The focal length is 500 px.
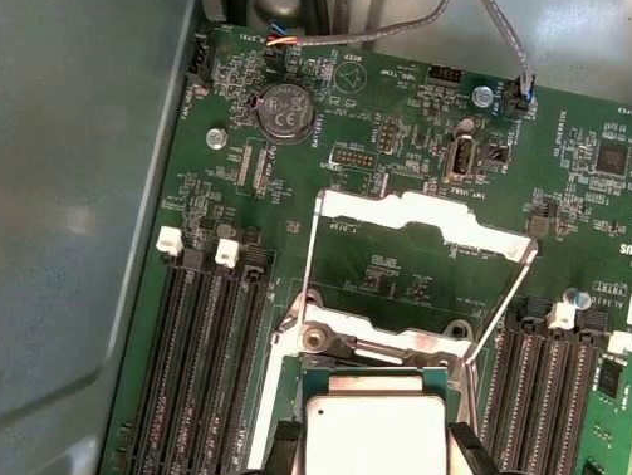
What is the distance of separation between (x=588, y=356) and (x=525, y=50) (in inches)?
4.77

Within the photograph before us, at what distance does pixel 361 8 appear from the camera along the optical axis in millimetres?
204

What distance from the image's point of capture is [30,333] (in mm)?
134

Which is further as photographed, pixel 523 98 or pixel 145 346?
pixel 145 346

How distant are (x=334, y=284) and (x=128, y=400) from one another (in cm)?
8.7

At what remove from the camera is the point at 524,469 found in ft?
0.568

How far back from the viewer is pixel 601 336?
16.3 cm

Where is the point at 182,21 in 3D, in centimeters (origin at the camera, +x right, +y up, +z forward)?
(-4.9, 7.9, 18.4)

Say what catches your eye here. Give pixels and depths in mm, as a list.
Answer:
- cpu cover (429, 216): 131 mm
- green circuit board (597, 214): 177 mm

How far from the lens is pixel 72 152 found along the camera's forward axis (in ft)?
0.443

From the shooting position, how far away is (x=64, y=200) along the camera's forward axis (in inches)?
5.35

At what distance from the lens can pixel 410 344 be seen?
0.170 meters

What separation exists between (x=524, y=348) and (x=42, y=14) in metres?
0.173

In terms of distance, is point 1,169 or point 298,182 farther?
point 298,182

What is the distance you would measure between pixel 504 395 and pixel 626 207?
8.3 cm

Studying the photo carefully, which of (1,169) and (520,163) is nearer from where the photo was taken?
(1,169)

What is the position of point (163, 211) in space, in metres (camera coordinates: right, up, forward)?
(-0.057, 0.010, 0.189)

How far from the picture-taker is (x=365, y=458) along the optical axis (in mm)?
144
